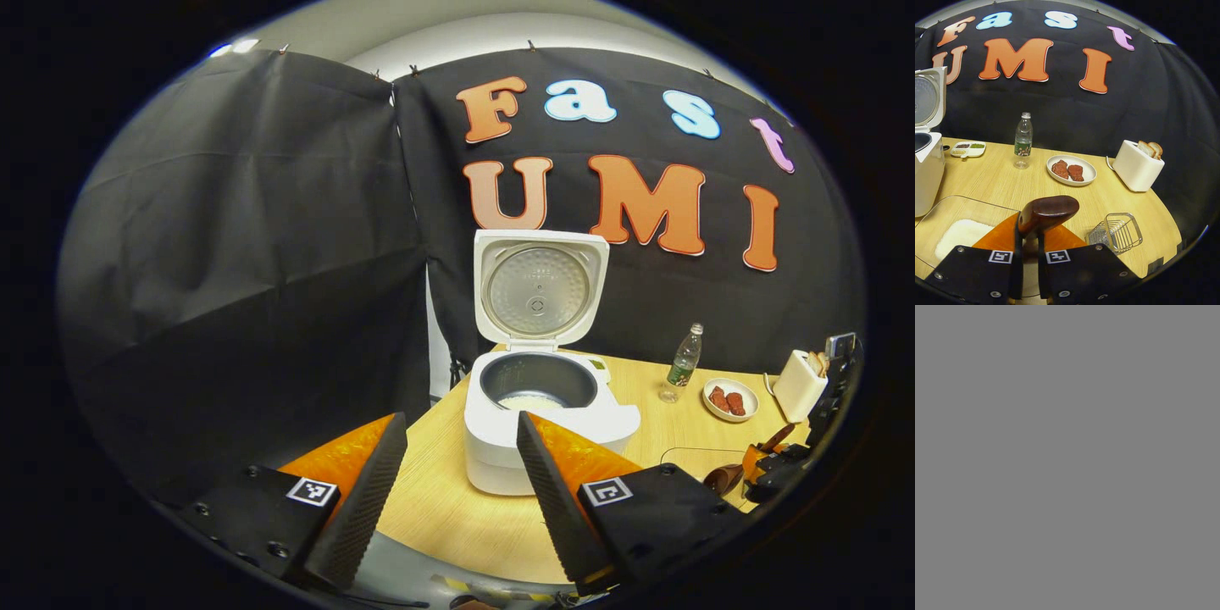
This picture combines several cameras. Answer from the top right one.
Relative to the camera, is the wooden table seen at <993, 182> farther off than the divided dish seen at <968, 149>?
no
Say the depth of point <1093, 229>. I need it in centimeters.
23.4 cm
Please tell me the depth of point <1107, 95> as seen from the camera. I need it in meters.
0.651 m
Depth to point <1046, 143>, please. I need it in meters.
0.720 m
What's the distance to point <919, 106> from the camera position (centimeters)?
19.7 cm
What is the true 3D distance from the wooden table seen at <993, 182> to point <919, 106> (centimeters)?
38.2 cm
